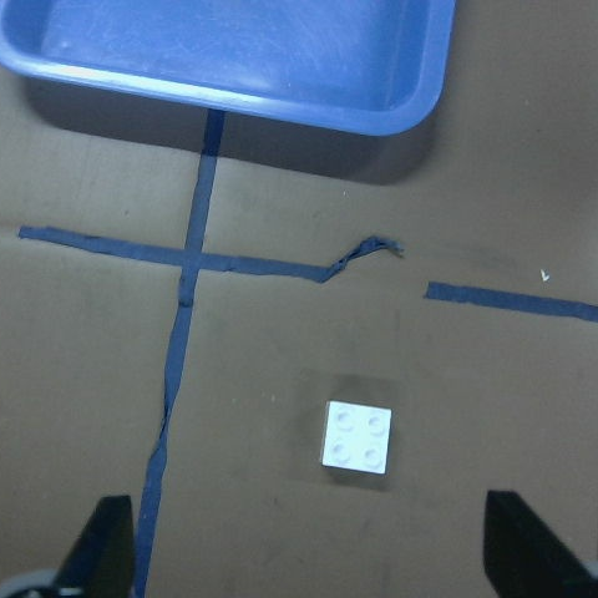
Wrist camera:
Say how far the tool tip is from the blue tray near [348, 65].

About 281 millimeters

